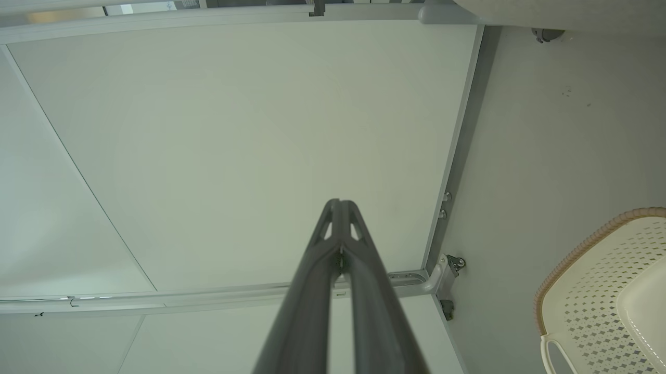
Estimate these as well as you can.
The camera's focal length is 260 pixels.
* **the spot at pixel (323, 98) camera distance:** 72.2 centimeters
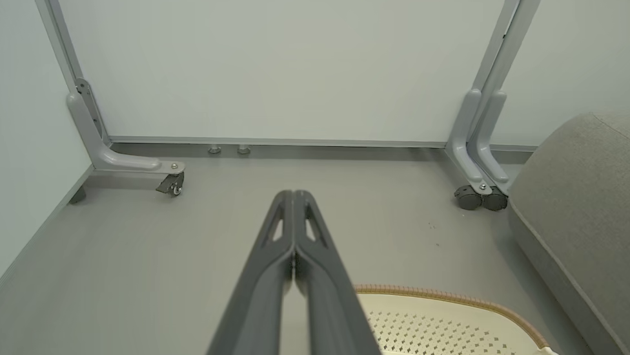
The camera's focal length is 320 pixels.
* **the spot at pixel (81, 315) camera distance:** 52.6 centimeters
